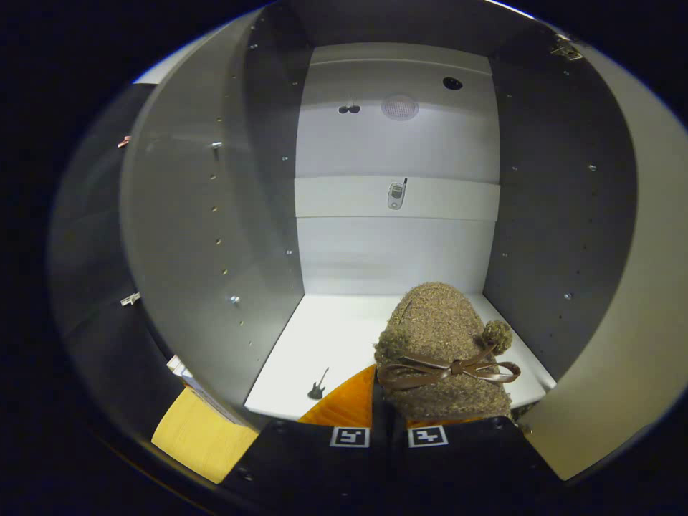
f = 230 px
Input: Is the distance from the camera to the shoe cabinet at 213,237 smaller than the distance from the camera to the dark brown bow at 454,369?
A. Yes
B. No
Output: B.
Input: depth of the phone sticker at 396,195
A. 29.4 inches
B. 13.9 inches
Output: B.
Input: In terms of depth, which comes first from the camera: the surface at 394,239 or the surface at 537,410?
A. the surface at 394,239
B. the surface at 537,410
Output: B.
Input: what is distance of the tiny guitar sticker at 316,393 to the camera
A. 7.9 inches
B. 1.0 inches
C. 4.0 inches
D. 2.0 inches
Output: A.
